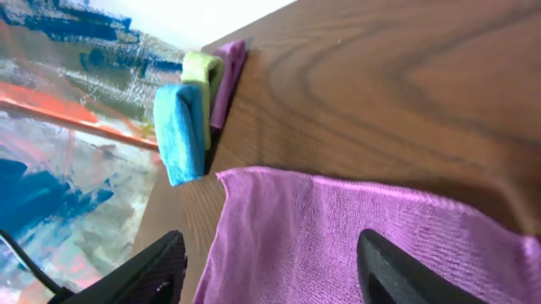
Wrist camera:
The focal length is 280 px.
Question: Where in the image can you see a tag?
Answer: not in view

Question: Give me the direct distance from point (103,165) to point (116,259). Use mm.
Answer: 402

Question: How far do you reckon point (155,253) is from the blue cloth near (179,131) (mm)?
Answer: 364

